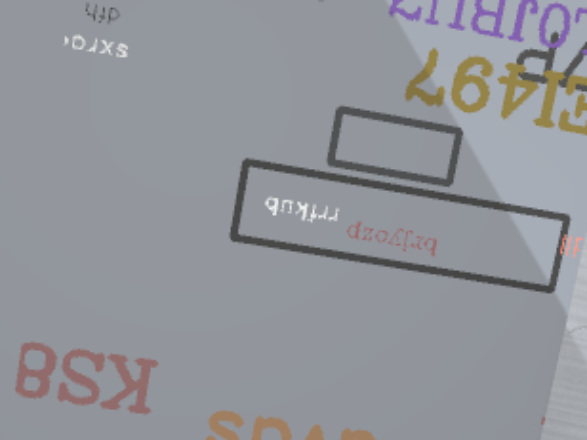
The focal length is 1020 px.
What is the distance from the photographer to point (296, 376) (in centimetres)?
18.3

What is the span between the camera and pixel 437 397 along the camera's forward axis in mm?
185

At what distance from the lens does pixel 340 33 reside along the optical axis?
0.18 metres

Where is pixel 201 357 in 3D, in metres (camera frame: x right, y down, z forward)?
(-0.016, 0.024, 0.181)

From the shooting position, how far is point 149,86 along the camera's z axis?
6.85 inches

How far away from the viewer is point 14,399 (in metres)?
0.18

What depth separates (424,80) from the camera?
178 millimetres

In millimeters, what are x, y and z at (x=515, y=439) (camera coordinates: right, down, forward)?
(41, 41, 188)

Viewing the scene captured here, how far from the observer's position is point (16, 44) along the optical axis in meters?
0.17

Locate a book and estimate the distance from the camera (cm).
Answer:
(149, 246), 17.7 cm

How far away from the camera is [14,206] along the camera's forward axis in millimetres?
175
